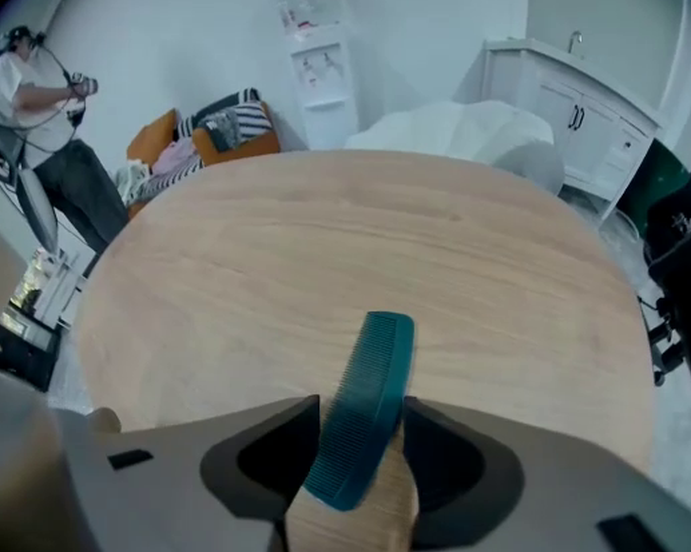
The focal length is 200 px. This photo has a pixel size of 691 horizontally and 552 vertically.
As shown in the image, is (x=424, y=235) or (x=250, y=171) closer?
(x=424, y=235)

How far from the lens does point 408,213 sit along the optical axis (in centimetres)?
18.9

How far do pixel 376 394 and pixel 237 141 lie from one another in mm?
1276

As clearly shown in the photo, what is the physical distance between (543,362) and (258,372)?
0.610 ft

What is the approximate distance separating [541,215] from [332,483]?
302mm

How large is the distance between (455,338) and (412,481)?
85 millimetres

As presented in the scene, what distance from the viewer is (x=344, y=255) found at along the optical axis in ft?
0.548

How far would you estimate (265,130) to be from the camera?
1.105m

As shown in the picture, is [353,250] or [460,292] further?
[353,250]

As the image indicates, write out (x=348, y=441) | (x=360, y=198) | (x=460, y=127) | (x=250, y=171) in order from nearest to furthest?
1. (x=348, y=441)
2. (x=360, y=198)
3. (x=250, y=171)
4. (x=460, y=127)

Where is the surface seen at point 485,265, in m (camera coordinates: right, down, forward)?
(0.110, -0.011, 0.138)

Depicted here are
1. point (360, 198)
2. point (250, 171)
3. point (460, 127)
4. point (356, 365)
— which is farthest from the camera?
point (460, 127)

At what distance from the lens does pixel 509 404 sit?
7.9 cm

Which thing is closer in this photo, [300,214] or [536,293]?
[536,293]

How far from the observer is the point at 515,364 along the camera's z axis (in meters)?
0.091

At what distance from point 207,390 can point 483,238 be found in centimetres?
25.0

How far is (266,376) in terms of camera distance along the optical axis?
0.380 feet

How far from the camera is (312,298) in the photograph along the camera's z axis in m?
0.146

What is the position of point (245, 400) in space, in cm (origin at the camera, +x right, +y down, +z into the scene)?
(-6.6, 7.7, 10.8)

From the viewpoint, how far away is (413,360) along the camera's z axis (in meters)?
0.107

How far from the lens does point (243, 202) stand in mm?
267

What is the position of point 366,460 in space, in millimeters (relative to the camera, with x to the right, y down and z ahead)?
(9, 91, 75)

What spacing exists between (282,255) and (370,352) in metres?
0.118
